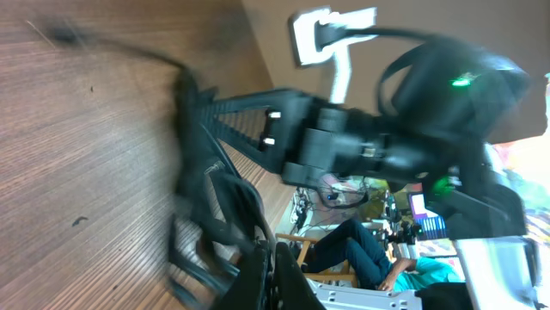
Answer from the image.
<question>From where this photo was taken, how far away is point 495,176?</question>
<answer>0.221 m.</answer>
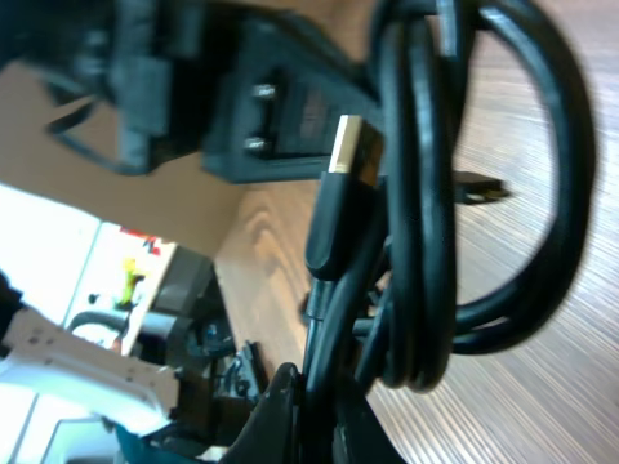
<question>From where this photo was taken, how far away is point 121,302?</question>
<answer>2.303 m.</answer>
